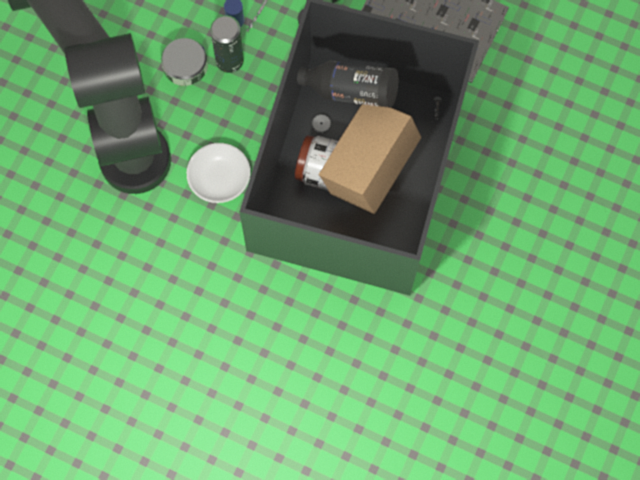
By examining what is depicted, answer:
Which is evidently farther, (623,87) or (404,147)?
(623,87)

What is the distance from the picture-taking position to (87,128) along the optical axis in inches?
90.90

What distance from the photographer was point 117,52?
196.3 cm

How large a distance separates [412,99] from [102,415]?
795 mm

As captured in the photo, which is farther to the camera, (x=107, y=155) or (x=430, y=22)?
(x=430, y=22)

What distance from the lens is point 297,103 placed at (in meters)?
2.322

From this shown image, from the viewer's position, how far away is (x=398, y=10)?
2369 mm

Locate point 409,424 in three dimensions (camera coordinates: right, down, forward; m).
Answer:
(0.152, 0.314, 2.150)

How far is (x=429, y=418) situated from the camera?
7.064 feet

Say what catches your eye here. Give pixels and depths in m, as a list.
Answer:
- cylinder (234, 10): 2.317 m
- can (227, 44): 2.225 m

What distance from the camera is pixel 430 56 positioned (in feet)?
7.252

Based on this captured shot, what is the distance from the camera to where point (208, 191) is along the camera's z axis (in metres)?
2.268

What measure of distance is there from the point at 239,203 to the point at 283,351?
0.282 m

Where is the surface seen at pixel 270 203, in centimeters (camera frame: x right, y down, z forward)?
(-8.9, -6.5, 226.4)

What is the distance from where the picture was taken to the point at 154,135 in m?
2.114

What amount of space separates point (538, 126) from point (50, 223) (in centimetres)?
90.0

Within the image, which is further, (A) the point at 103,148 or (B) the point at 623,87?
(B) the point at 623,87

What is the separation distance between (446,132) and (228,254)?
1.496 ft
